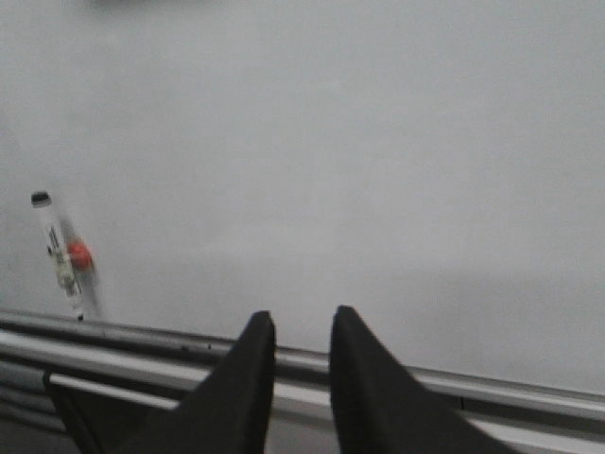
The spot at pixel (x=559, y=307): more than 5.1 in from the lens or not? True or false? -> True
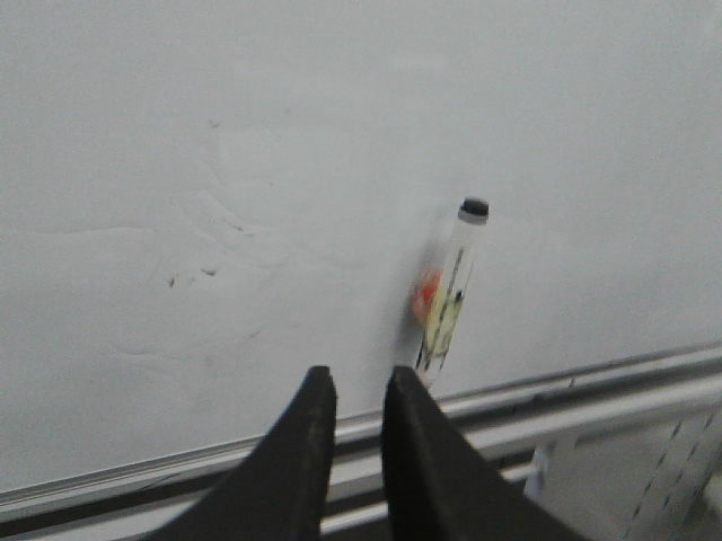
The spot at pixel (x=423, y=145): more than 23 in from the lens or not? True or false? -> False
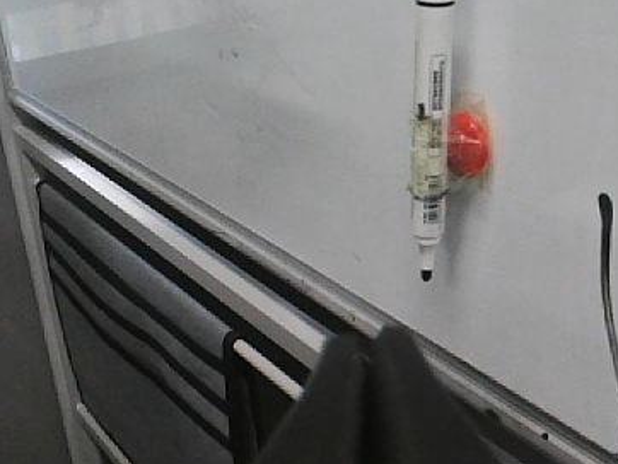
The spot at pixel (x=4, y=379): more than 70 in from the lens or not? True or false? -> False
